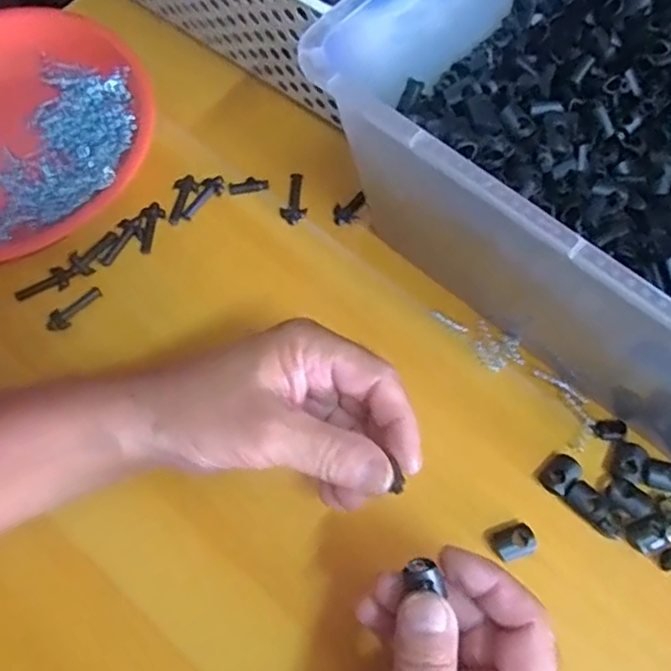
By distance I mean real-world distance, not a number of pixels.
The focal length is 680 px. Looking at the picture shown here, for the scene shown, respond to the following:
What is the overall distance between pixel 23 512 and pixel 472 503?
22.5cm

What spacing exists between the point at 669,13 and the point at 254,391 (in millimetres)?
340

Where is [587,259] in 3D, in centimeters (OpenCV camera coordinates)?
(9.3, -2.8, 24.8)

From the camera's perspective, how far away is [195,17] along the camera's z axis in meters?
0.449

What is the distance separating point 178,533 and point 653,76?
38.8 centimetres

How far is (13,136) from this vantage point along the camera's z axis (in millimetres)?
480

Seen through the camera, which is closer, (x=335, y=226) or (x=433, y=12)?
(x=433, y=12)

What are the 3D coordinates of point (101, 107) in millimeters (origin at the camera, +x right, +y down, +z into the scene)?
(-152, -148, 439)

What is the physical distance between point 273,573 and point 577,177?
0.883 feet

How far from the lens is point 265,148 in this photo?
0.440 meters

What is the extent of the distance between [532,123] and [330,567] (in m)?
0.261

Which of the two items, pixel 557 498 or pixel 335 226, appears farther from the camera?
pixel 335 226

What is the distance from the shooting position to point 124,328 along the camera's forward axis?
404 millimetres

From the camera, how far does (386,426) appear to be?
30.6cm

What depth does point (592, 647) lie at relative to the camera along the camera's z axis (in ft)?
1.067

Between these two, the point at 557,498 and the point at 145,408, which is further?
the point at 557,498

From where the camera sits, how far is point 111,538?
0.345m

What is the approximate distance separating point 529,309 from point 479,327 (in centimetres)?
3.1

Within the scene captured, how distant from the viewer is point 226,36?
1.456 feet

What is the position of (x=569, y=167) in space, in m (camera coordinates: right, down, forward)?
(0.129, -0.093, 0.372)

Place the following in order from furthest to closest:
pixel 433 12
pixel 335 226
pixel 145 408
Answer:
1. pixel 335 226
2. pixel 433 12
3. pixel 145 408

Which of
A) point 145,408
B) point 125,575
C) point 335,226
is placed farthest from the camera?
point 335,226

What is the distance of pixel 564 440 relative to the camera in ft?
1.183
